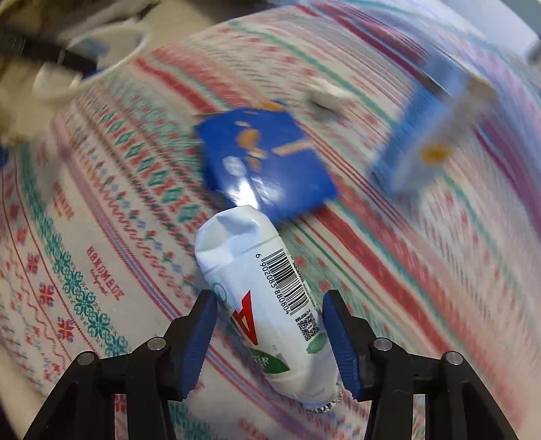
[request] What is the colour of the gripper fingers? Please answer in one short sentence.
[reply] The gripper fingers are black.
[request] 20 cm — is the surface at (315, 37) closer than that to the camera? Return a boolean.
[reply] false
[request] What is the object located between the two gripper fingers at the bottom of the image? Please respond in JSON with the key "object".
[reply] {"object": "crumpled white wrapper or container with a barcode"}
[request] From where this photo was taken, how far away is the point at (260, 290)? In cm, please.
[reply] 9 cm
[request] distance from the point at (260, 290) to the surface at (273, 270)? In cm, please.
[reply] 1 cm
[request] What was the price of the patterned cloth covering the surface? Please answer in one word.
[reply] Unknown
